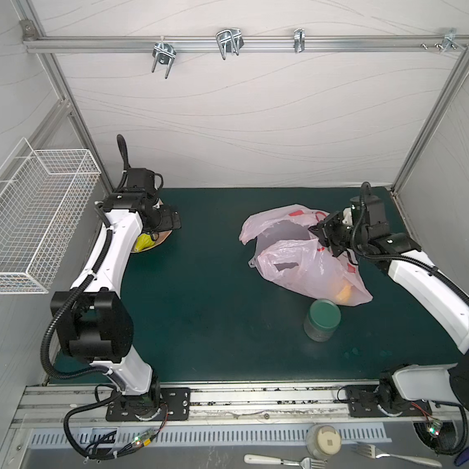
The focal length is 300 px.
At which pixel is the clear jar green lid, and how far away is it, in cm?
(320, 326), 77.7 cm
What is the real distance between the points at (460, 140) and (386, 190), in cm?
36.7
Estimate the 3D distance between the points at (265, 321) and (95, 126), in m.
0.86
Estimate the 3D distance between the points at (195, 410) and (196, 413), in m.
0.007
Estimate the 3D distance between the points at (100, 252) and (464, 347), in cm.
58.3
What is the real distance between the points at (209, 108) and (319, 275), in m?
0.63
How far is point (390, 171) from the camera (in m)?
1.22
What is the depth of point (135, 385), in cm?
59.8
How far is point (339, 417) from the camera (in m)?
0.74
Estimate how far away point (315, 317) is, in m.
0.79
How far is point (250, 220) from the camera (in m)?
0.96
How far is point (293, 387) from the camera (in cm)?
78.6
